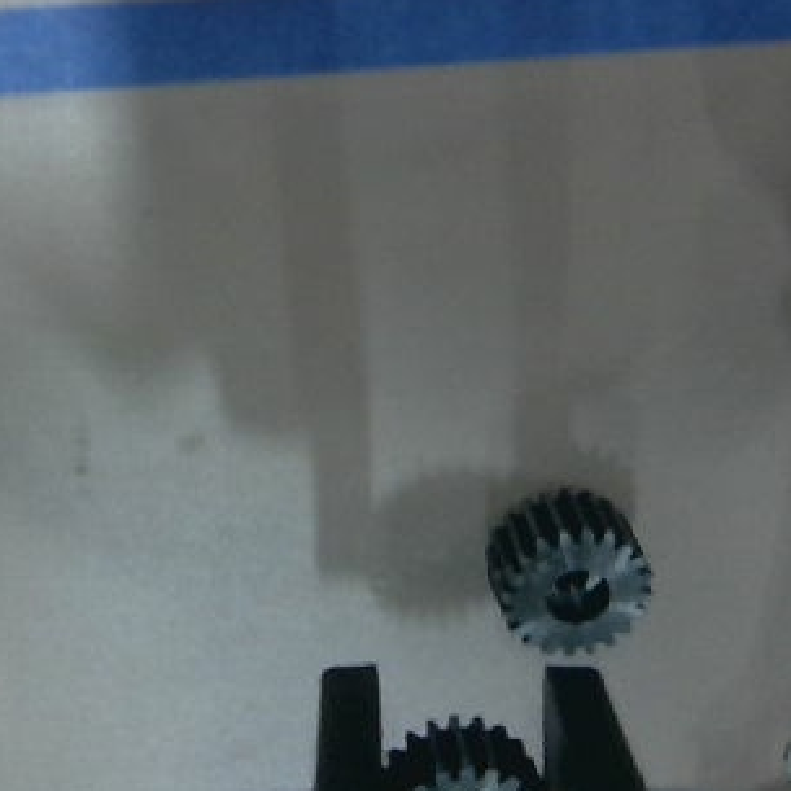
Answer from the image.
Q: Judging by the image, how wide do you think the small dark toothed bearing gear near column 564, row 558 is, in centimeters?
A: 2.0 centimeters.
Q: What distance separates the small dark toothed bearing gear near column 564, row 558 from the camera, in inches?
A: 6.3 inches.
